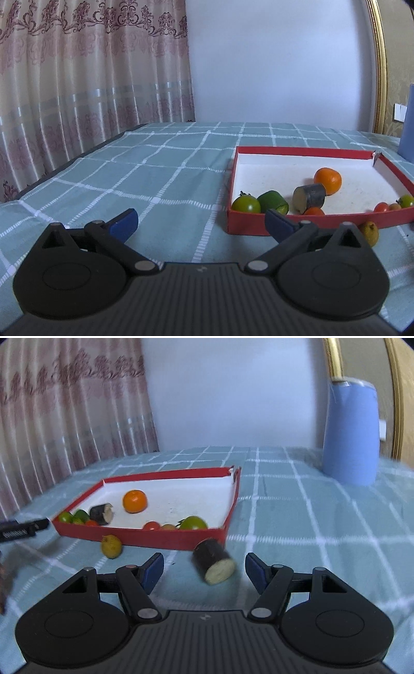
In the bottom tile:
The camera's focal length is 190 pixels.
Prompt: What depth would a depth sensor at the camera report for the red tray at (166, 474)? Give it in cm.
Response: 39.3

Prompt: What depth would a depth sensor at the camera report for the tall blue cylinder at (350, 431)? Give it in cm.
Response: 28.0

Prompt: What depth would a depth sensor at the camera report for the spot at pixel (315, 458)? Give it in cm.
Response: 48.0

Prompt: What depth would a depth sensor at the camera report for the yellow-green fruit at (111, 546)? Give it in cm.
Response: 21.9

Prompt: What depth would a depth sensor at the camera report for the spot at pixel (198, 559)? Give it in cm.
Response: 18.4

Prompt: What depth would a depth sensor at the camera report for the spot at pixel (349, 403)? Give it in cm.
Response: 25.5

